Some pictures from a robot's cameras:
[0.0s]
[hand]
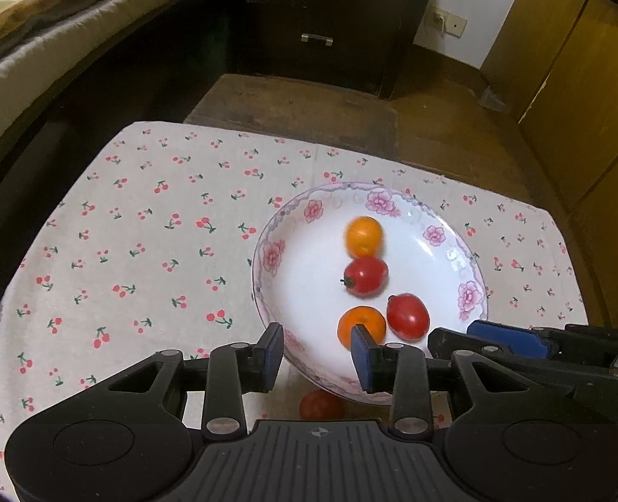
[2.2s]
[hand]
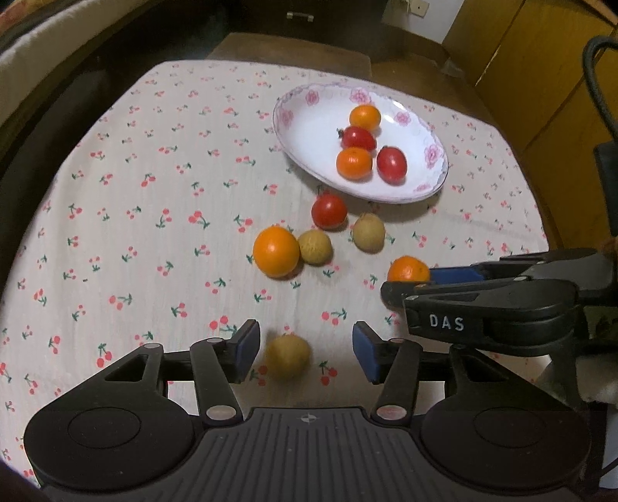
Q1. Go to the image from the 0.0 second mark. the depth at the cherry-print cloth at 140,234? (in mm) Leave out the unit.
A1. 250

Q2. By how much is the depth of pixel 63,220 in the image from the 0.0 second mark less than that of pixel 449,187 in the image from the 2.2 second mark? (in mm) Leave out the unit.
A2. 64

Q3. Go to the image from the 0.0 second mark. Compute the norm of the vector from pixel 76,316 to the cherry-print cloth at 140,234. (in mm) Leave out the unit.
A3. 91

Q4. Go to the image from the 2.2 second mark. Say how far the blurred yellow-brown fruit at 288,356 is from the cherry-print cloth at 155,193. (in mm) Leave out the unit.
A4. 178

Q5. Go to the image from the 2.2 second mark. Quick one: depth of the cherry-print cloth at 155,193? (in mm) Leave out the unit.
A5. 224

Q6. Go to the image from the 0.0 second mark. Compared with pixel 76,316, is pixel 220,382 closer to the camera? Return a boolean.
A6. True

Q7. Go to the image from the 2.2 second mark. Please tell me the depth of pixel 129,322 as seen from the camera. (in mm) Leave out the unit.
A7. 176

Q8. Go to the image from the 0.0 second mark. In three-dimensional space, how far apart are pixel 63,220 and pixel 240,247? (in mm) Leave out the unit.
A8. 180

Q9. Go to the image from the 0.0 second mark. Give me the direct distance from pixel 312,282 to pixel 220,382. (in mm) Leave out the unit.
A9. 169

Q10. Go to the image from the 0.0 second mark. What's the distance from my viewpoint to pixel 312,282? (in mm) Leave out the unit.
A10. 246

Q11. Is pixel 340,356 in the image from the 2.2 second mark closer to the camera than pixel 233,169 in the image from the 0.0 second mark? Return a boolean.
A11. True

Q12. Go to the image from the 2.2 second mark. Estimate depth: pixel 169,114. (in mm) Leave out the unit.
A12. 273

